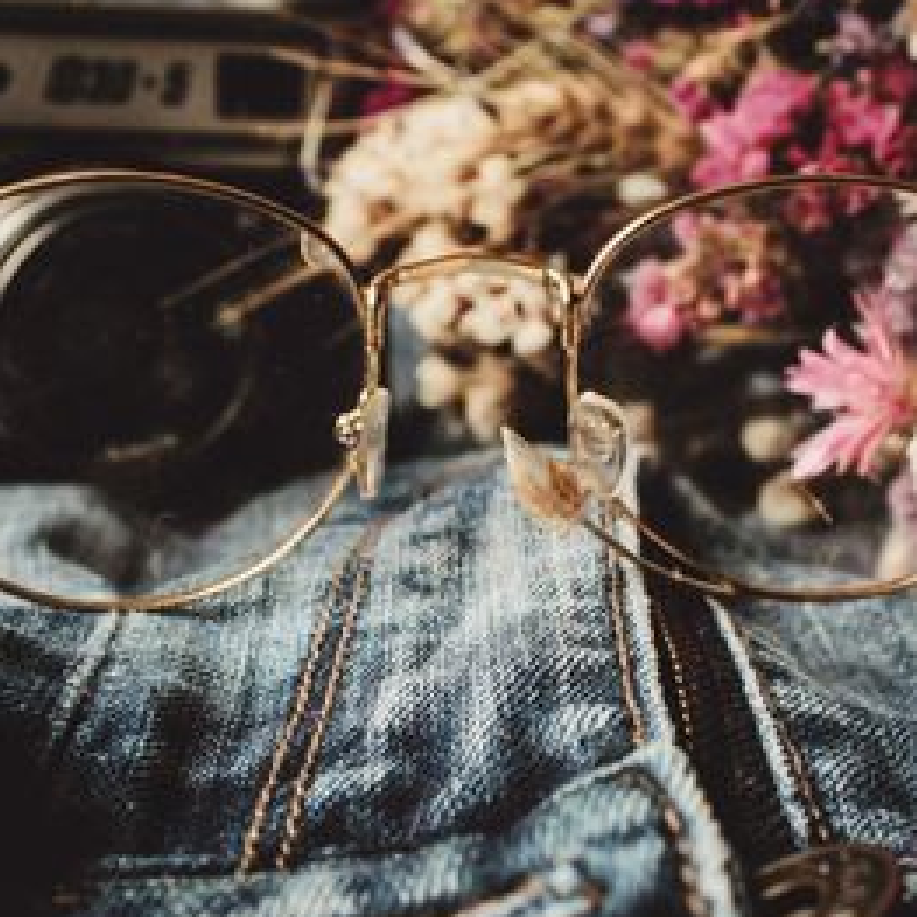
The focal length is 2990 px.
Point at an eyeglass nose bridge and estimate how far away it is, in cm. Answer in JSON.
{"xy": [498, 271], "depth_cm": 29.9}
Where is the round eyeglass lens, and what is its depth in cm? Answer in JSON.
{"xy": [117, 386], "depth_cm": 33.4}
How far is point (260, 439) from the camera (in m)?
0.335
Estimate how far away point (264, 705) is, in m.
0.266
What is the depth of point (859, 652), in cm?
30.2
